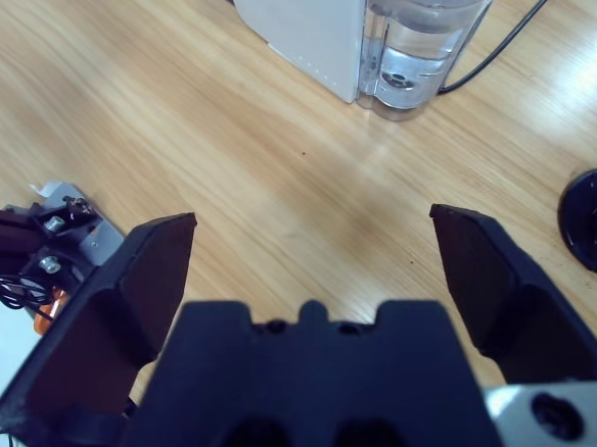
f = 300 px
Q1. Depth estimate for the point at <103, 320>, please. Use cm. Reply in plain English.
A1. It's roughly 7.3cm from the lens.

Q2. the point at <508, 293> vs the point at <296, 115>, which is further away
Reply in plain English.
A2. The farther one is the point at <296, 115>.

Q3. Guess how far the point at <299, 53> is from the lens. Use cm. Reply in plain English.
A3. Roughly 32.5cm from the viewpoint.

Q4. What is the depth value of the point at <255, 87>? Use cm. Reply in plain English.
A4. Approximately 35.5cm.

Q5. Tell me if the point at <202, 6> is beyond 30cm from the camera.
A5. yes

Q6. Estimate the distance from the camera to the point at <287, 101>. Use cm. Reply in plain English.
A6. Somewhere near 34.6cm.

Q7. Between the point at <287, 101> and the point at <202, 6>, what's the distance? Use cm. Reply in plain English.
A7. 17.5cm or so.

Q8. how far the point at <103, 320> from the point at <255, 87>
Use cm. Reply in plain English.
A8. They're about 33.4cm apart.

